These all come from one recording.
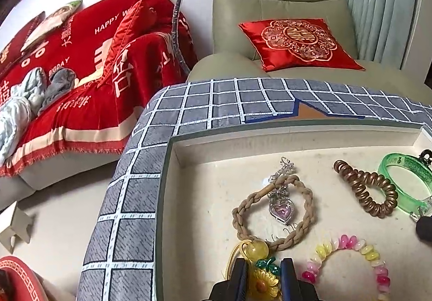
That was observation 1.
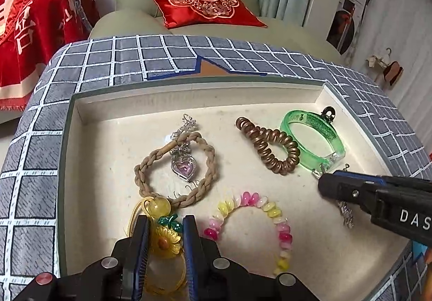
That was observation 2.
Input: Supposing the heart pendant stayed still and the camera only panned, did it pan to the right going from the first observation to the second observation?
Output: Yes.
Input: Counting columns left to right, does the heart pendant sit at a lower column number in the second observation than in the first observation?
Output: Yes.
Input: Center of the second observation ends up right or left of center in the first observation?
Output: Right.
